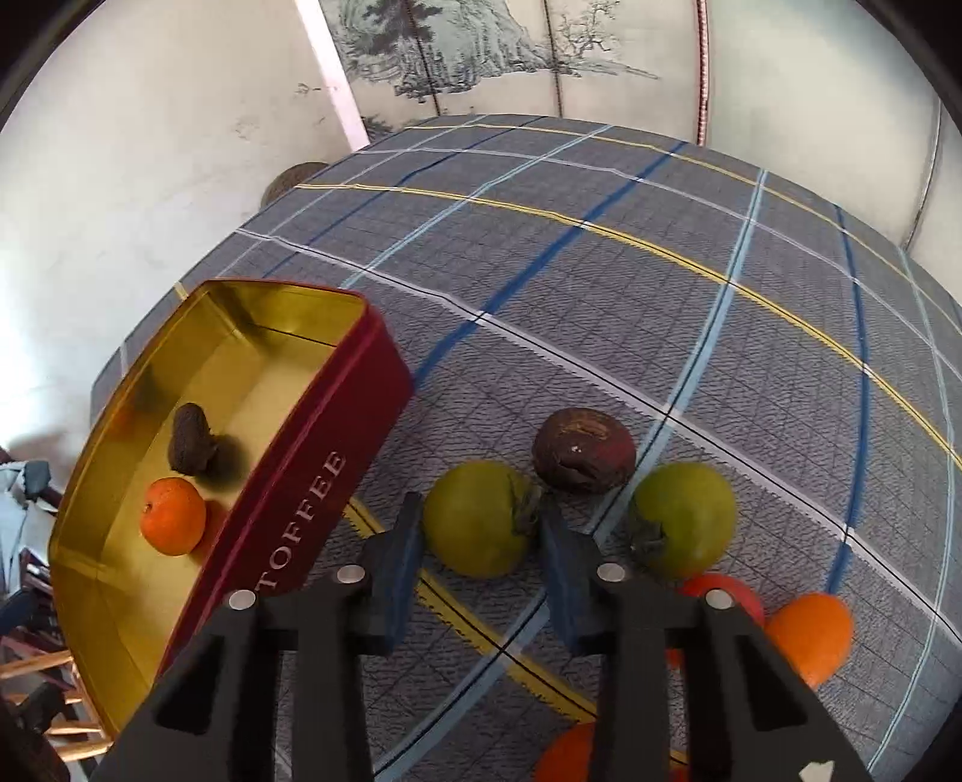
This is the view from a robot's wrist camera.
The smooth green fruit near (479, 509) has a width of 3 cm.
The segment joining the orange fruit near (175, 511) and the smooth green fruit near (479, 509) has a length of 14 cm.
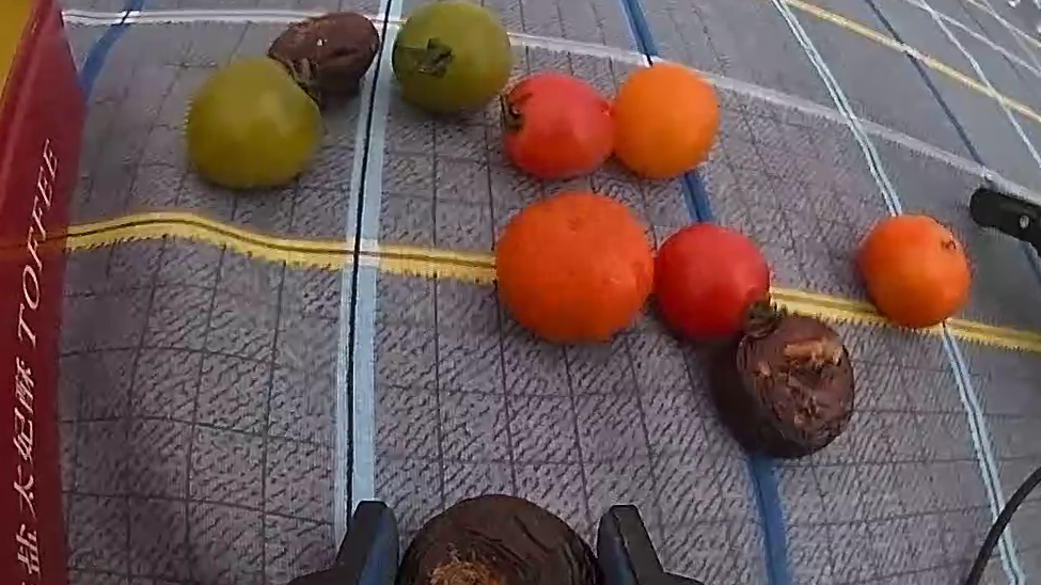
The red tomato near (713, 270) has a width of 3 cm.
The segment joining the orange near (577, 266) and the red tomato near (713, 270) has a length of 4 cm.
